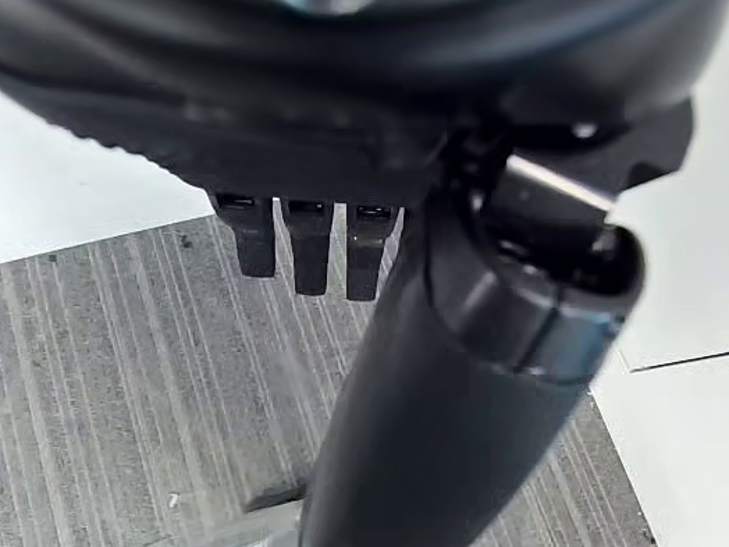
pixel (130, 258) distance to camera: 60 cm
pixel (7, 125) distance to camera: 43 cm
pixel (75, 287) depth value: 58 cm
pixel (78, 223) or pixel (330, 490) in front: pixel (330, 490)
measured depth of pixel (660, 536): 60 cm
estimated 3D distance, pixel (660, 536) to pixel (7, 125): 98 cm
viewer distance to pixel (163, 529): 50 cm
